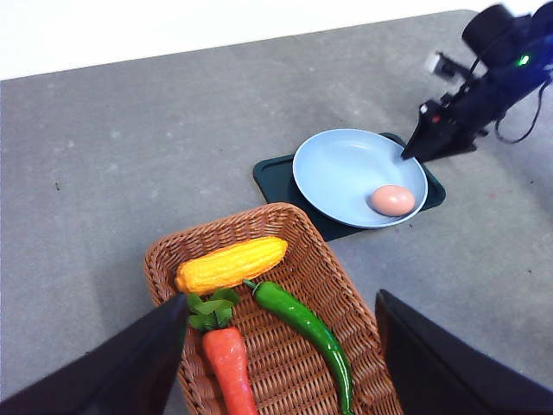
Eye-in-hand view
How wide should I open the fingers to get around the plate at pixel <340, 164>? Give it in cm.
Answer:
~20.0 cm.
